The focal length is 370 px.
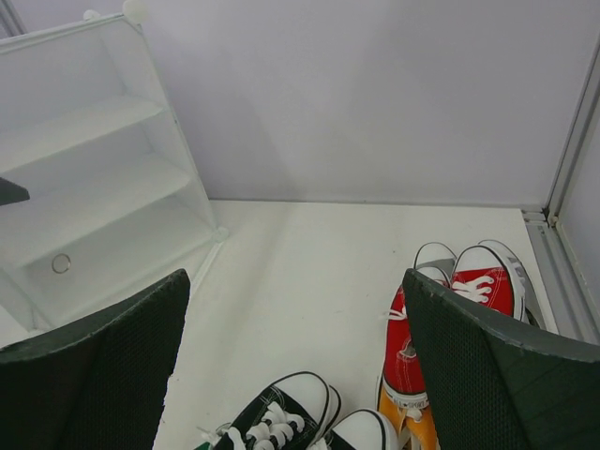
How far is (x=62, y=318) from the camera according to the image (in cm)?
70.6

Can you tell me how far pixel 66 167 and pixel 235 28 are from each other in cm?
44.1

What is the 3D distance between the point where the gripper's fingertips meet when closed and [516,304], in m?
0.41

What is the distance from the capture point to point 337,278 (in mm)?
695

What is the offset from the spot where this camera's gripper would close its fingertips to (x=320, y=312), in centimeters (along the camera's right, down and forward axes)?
(4.0, 13.0, 48.9)

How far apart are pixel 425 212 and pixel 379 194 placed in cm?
12.0

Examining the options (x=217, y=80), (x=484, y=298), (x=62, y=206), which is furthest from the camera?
(x=217, y=80)

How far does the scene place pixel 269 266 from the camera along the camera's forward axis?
2.461 feet

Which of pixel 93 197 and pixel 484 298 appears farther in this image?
pixel 93 197

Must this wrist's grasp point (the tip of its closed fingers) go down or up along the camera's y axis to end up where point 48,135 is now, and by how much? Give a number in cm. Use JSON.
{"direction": "up", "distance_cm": 17.2}

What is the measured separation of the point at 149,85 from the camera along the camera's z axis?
2.150 ft

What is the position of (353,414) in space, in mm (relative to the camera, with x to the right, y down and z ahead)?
(64, 218, 421)

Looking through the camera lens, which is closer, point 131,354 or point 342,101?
point 131,354

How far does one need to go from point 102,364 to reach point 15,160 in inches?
24.74

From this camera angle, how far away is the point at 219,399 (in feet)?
1.77

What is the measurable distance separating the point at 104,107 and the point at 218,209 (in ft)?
1.18

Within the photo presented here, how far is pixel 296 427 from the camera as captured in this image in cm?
39.9

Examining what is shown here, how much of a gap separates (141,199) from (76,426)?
0.69m

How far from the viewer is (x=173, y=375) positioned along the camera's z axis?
0.58m

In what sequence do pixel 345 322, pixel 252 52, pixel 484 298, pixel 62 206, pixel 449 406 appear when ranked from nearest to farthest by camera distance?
pixel 449 406 < pixel 484 298 < pixel 345 322 < pixel 62 206 < pixel 252 52

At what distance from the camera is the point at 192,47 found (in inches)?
30.84

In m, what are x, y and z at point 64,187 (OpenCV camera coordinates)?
(-0.470, -0.078, 0.729)

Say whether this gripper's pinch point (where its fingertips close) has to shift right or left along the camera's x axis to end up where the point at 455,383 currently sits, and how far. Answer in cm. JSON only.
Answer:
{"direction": "right", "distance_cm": 4.4}

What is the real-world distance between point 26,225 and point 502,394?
2.556 feet

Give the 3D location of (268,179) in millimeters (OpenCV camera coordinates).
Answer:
(-76, -119, 940)

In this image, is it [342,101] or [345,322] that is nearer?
[345,322]

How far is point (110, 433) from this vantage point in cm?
8.6
